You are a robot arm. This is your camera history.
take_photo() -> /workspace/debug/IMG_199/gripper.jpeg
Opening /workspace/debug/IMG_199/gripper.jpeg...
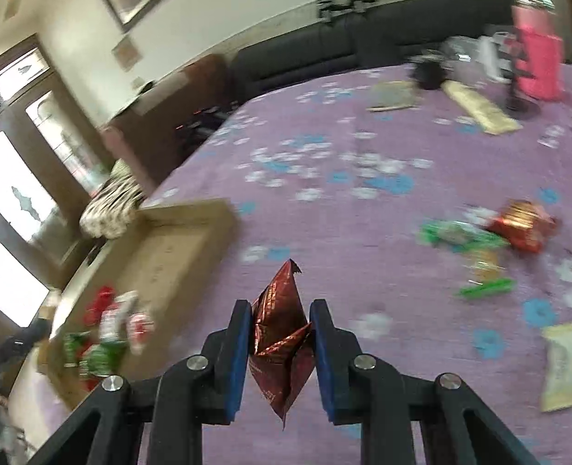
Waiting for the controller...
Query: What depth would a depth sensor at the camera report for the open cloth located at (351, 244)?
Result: about 25.2 cm
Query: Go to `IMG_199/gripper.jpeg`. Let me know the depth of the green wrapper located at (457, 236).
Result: about 19.6 cm
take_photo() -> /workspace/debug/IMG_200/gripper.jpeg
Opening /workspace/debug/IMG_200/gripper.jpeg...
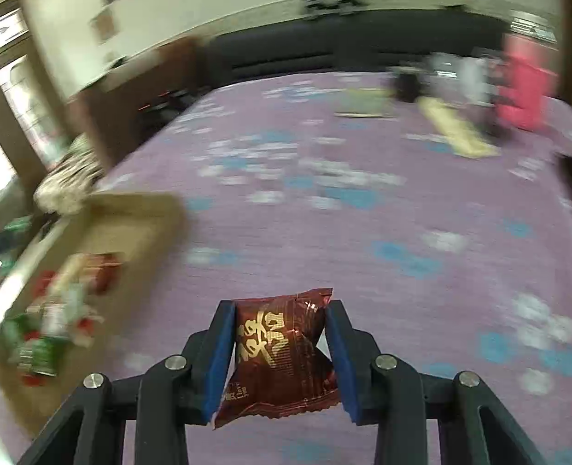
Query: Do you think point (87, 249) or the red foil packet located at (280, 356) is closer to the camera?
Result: the red foil packet located at (280, 356)
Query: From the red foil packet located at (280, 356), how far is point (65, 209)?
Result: about 244.3 cm
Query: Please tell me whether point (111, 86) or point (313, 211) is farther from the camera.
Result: point (111, 86)
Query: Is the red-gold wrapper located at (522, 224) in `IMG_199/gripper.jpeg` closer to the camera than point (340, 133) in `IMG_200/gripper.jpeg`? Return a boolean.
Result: true
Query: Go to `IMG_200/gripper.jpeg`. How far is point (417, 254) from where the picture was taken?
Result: about 21.7 cm
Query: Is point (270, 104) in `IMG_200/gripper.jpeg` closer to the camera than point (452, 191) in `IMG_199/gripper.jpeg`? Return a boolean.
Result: false
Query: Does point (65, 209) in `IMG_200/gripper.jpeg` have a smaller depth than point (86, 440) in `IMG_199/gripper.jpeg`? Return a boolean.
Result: false
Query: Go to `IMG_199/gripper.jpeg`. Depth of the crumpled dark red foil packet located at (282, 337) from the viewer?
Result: about 10.8 cm
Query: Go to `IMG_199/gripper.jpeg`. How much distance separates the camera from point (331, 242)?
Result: about 26.5 cm
